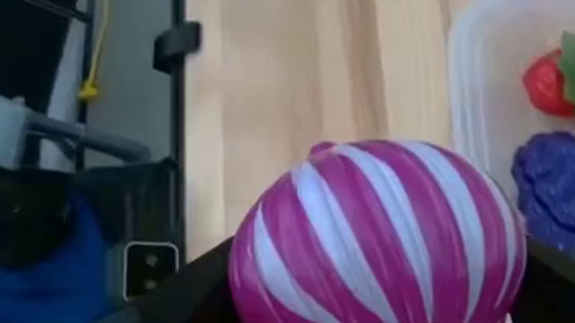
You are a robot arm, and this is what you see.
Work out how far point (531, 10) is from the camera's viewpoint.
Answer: 0.249 m
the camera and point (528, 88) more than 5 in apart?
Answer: yes
